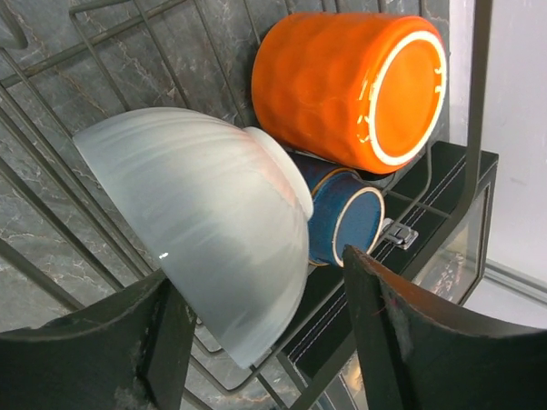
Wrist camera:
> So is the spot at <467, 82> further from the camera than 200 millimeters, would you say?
Yep
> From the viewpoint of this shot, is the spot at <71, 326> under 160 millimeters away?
Yep
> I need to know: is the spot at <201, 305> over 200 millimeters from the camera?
Nope
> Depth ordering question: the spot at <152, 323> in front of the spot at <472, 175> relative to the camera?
Yep
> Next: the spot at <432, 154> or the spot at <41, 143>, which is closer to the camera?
The spot at <41, 143>
